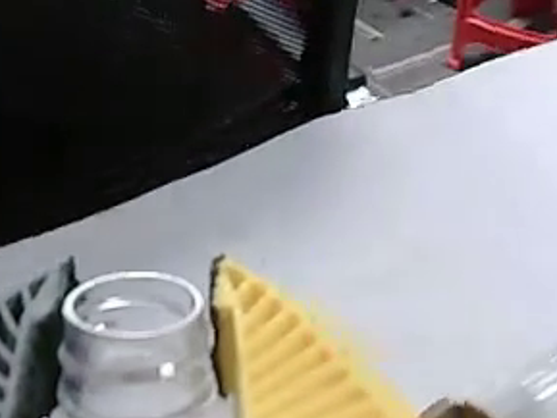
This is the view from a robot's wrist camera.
**Question:** What is the distance between the camera and the spot at (488, 365)?
**Answer:** 36.7 centimetres

**Question:** Can you tell how far the spot at (424, 390) is from the camera?
**Answer:** 35.9 centimetres

**Question:** For the spot at (103, 18) and the spot at (257, 110), which is farther from the camera?
**Answer:** The spot at (257, 110)

